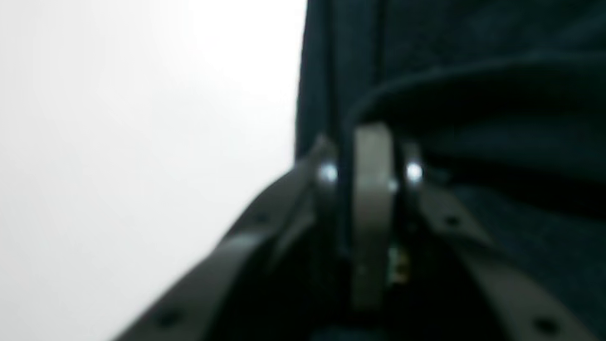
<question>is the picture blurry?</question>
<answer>yes, quite blurry</answer>
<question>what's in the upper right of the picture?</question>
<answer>it's a piece of dark, folded cloth.</answer>
<question>How far is pixel 240,246 to the cloth at 605,2? Answer in millimeters. Roughly is fine. Digits only.</question>
<answer>126</answer>
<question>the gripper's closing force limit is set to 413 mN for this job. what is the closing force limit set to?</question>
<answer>the closing force limit is set to 413 mN.</answer>
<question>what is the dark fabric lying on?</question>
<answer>it's lying on a plain white surface.</answer>
